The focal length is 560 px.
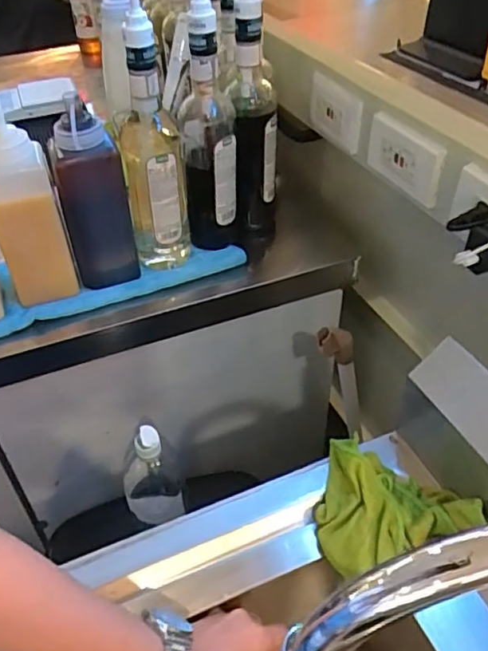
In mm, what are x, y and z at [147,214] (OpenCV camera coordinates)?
(-133, -153, 760)

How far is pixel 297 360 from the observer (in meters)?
0.906

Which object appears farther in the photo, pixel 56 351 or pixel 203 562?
pixel 56 351

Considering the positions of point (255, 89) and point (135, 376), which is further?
point (135, 376)

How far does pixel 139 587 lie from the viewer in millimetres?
471

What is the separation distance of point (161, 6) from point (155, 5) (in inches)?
1.90

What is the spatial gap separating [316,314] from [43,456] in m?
0.448

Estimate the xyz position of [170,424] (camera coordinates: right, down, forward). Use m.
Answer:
(-0.116, 0.153, 0.889)

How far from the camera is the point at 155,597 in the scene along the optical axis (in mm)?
463

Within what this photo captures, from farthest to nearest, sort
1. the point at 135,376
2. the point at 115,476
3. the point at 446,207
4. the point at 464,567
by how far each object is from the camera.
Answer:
1. the point at 115,476
2. the point at 135,376
3. the point at 446,207
4. the point at 464,567

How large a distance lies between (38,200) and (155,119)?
0.548 ft

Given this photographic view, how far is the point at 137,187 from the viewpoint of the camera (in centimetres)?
72.9

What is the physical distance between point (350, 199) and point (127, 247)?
0.387 m

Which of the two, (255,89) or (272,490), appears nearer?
(272,490)

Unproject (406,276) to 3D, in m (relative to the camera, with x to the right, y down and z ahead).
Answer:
(0.260, -0.080, 0.914)

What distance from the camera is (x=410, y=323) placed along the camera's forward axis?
0.891 m

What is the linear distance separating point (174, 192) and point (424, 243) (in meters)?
0.405

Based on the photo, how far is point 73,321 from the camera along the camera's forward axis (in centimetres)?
71.0

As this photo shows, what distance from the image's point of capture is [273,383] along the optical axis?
3.022ft

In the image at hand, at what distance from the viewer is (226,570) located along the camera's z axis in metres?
0.484

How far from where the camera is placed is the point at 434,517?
1.592 ft

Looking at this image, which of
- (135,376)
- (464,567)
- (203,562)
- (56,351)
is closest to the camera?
(464,567)

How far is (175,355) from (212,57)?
1.281 feet
